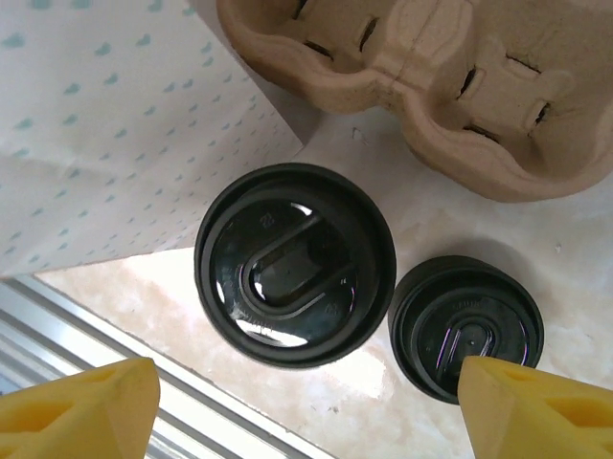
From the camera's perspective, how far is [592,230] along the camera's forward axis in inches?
9.55

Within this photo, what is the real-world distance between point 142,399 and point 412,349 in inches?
6.57

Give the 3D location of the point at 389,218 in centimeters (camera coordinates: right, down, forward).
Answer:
(5.7, -1.0, 26.1)

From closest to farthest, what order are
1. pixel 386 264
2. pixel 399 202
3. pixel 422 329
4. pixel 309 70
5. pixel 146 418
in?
pixel 146 418 → pixel 386 264 → pixel 309 70 → pixel 422 329 → pixel 399 202

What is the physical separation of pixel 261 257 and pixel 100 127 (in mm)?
75

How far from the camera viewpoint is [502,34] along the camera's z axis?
0.20 metres

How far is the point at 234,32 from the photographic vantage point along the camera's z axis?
0.632ft

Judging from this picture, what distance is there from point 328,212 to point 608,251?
211 mm

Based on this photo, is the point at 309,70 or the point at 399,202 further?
the point at 399,202

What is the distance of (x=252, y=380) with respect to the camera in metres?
0.28

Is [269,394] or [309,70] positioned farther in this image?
[269,394]

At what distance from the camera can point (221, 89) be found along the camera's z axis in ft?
0.41

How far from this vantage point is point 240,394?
27.6 centimetres

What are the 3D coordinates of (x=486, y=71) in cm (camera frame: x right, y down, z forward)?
(9.8, -8.9, 20.4)

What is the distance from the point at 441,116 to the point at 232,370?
0.728 feet

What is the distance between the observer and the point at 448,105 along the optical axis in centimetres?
20.8

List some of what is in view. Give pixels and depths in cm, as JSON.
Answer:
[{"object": "takeout coffee", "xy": [295, 277], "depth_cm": 15.3}, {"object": "paper bag", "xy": [96, 143], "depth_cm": 10.4}]

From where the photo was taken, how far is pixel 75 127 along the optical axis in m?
0.09
